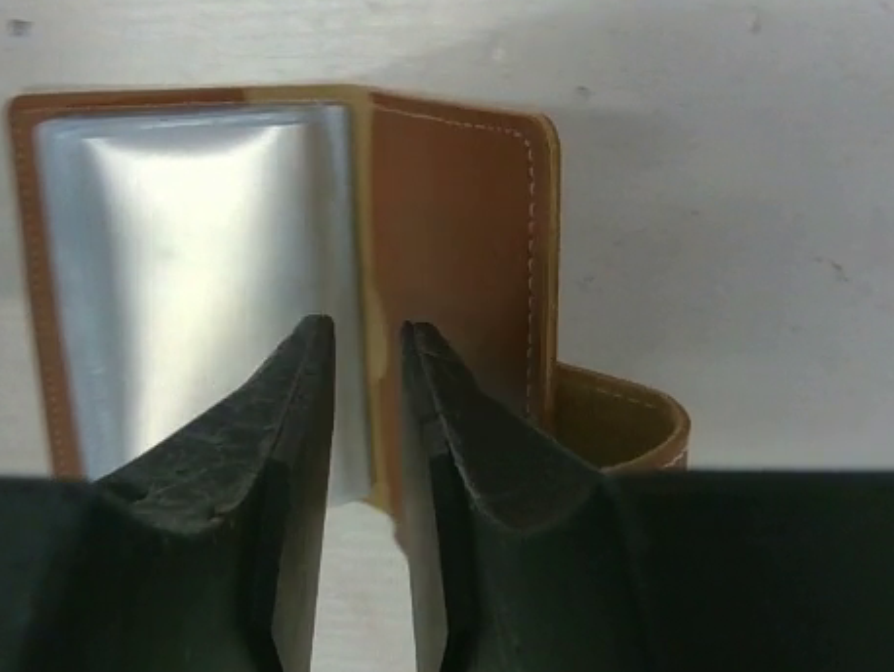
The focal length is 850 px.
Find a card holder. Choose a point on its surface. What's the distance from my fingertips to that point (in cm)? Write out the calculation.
Where the fingertips would meet: at (362, 335), depth ≈ 14.9 cm
Card holder: at (239, 208), depth ≈ 18.8 cm
Forward = object depth - fingertip depth = 18.8 - 14.9 = 3.9 cm
Right of the fingertips ≈ -2.8 cm
Down from the fingertips ≈ -2.3 cm
Total distance = √(forward² + right² + down²) = √(3.9² + (-2.8)² + (-2.3)²) = 5.3 cm
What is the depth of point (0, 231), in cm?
21.5
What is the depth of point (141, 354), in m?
0.197
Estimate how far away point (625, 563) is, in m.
0.035
